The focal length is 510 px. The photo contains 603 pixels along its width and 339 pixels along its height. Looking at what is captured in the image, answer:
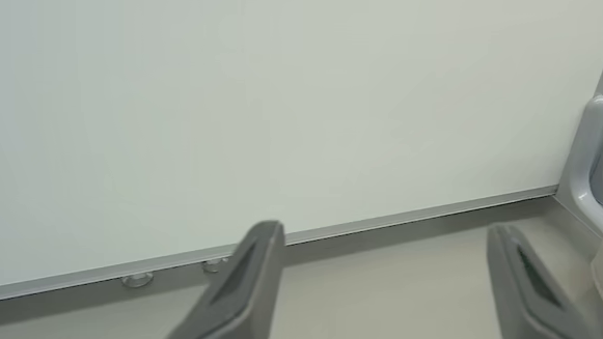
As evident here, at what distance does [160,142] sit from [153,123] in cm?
2.3

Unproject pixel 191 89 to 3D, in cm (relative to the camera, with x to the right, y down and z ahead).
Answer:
(-11.0, -8.1, 54.5)

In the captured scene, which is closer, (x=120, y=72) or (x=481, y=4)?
(x=120, y=72)

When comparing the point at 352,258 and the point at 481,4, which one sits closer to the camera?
the point at 481,4

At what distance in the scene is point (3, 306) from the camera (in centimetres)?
68.2

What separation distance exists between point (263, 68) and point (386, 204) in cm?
27.0

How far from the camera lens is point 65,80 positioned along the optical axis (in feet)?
1.666

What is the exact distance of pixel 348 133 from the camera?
62.5cm

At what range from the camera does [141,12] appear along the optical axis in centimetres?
49.5

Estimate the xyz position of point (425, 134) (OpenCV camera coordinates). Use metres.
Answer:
(0.164, -0.047, 0.659)

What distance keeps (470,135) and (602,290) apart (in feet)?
0.864

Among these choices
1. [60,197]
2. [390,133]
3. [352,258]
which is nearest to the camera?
[60,197]

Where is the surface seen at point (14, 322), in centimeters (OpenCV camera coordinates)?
(-35.7, 19.3, 66.1)

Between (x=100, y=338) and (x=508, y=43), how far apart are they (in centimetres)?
62.6

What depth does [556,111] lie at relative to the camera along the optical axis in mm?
703

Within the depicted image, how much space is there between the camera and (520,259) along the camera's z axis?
0.291 feet

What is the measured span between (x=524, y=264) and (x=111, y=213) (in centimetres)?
56.5

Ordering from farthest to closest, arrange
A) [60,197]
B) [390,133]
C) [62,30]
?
[390,133] → [60,197] → [62,30]

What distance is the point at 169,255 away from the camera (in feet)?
2.128

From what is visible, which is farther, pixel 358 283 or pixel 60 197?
pixel 358 283

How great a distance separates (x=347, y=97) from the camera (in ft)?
1.965

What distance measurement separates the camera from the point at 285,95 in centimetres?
57.7

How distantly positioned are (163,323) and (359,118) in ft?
1.178
